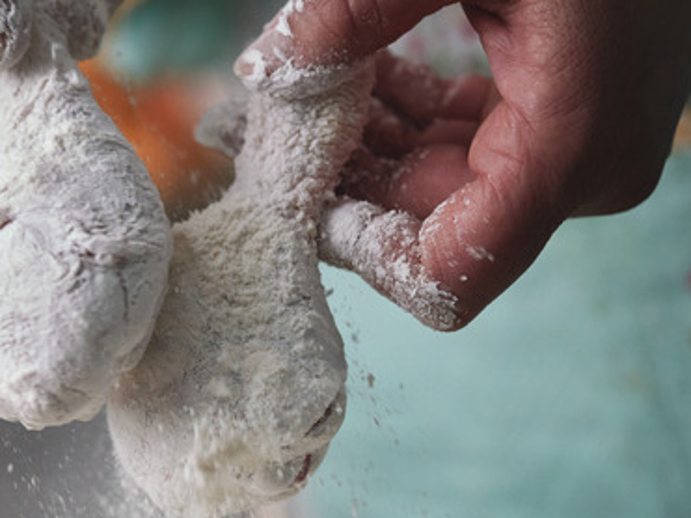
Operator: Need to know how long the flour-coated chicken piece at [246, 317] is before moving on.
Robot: 0.115 m
